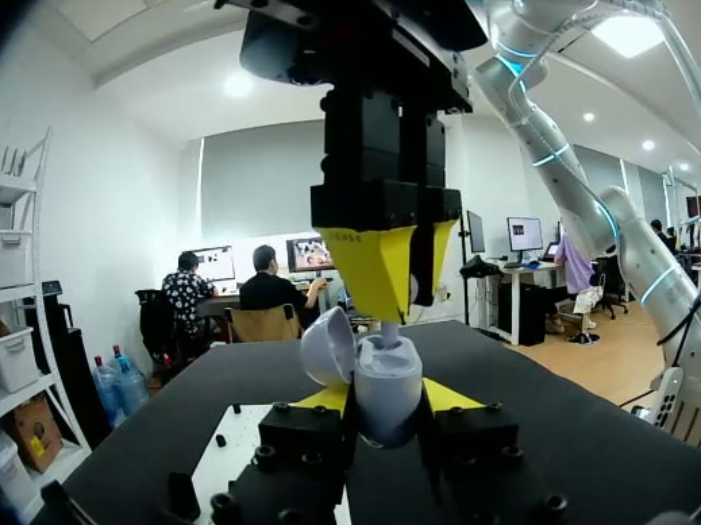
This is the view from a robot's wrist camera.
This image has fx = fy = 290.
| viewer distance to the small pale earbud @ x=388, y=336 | 0.10 m |
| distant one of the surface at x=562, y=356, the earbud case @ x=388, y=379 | the surface at x=562, y=356 |
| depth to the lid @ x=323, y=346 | 0.10 m |
